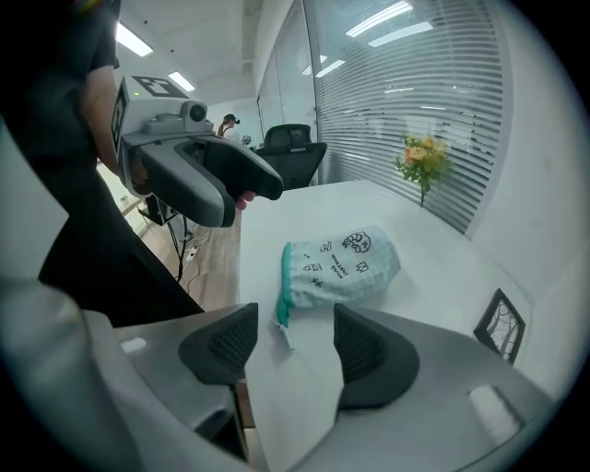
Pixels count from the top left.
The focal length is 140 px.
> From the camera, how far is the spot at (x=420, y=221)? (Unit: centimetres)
34 centimetres.
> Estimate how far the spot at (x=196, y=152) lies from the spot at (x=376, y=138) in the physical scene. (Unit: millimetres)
738 millimetres.
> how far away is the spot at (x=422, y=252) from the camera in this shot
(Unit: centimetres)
25 centimetres.
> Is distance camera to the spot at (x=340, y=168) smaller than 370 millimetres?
No.
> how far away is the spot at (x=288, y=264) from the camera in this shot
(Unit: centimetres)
24 centimetres.
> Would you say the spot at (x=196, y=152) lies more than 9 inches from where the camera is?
No.
